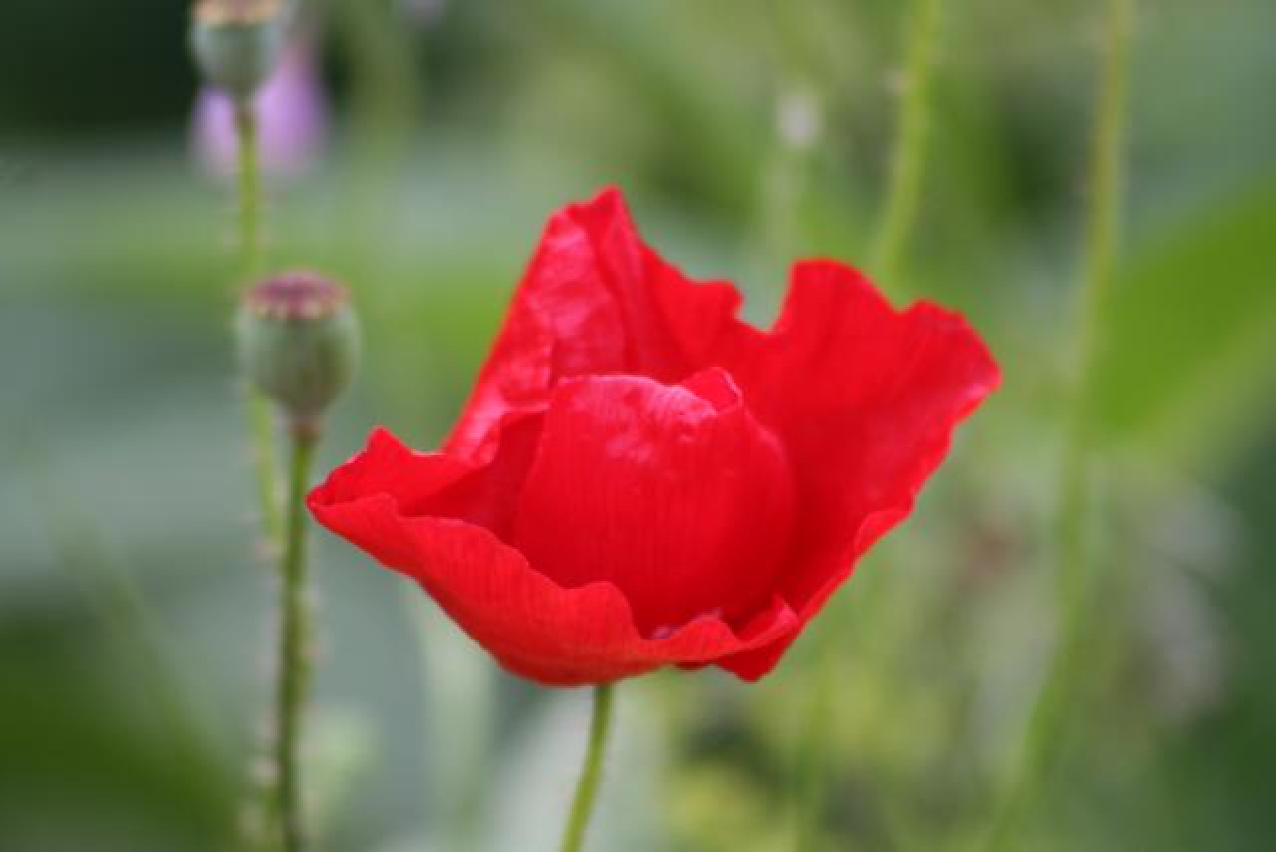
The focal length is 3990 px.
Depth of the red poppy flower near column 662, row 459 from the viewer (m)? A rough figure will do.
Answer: Close to 0.39m.
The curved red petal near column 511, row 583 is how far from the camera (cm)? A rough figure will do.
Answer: Roughly 37cm.
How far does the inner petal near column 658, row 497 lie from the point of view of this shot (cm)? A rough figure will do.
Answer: The inner petal near column 658, row 497 sits about 39cm away.
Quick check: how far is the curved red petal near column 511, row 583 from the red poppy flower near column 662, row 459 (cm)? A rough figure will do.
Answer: I get 3cm.
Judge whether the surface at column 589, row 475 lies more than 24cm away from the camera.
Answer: Yes
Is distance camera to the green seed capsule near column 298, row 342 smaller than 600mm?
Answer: Yes
